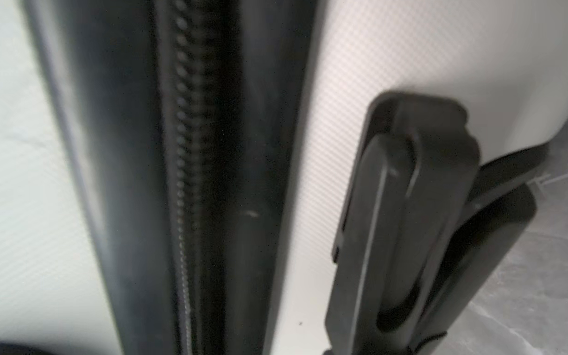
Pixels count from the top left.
Input: Distance, point 283,259 to point 327,123? Answer in centimeters. No need to be exact.
Output: 4 centimeters
Input: Point 283,259 — depth? Answer in centimeters. No need to be exact.
Output: 8 centimeters
Input: Is point 232,313 nearer the camera than point 435,39, or is it the reverse?
Output: point 435,39
Input: Tell me how far into the scene point 33,121 sits, measured from the camera. Answer in centimeters. No need to be exact.
Output: 6 centimeters
Input: how far point 33,121 from point 27,178
Answer in centimeters. No need to be exact.
Output: 1 centimeter
Input: What's the z-distance of point 27,178 from the camera? Answer in centimeters. No need to be exact.
Output: 7 centimeters
Input: Depth to point 327,123, please. Answer in centimeters. No need to be exact.
Output: 6 centimeters
Input: How far is point 141,238 located from point 435,39? Answer in centimeters. No need to be exact.
Output: 7 centimeters
